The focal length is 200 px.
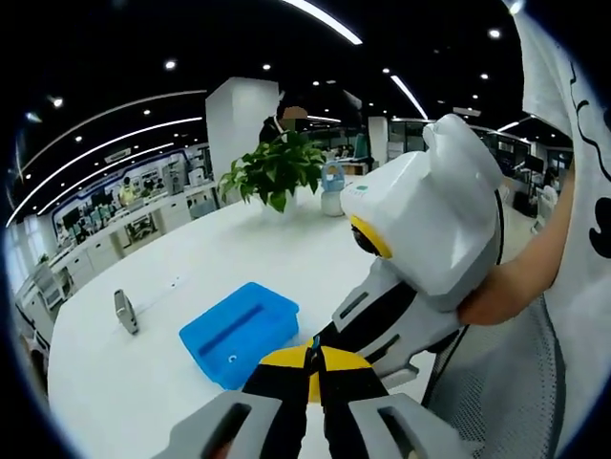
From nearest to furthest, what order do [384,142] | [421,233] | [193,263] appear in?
[421,233] < [193,263] < [384,142]

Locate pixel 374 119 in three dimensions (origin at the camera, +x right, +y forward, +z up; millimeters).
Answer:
(1754, 5003, 3865)

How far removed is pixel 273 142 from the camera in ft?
2.112

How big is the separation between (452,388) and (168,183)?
352.1 cm

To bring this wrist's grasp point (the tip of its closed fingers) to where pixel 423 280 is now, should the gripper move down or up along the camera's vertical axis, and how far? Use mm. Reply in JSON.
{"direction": "up", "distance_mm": 45}

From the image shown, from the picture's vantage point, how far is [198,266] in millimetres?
518

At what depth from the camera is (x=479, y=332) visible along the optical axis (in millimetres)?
196

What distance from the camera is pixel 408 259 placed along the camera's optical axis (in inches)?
2.75

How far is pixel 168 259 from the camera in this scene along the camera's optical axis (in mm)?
570

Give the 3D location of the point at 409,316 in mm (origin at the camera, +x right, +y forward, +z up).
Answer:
(51, 98, -38)

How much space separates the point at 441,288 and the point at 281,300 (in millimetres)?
274

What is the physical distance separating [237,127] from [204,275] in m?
2.842

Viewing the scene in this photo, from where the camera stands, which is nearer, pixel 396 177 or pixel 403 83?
pixel 396 177

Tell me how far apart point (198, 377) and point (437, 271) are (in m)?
0.336

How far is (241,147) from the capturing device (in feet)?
8.546

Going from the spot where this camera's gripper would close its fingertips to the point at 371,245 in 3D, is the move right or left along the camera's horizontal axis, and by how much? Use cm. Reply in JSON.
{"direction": "right", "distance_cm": 2.1}

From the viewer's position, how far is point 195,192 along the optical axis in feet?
7.463

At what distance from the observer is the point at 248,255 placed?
54.9cm

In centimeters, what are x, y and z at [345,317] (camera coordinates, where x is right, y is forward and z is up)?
(2.1, 14.0, -5.2)

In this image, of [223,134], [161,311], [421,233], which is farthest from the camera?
[223,134]

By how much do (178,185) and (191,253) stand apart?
2.717m

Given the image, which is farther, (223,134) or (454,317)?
(223,134)

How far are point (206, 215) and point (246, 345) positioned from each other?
36.64 inches

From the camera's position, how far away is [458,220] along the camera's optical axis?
0.062 metres

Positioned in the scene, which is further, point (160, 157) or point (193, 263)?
point (160, 157)

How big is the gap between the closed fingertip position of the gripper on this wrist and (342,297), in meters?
0.263

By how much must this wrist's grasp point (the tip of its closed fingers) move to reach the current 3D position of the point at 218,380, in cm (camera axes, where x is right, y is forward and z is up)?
(-12.0, 6.3, -9.8)
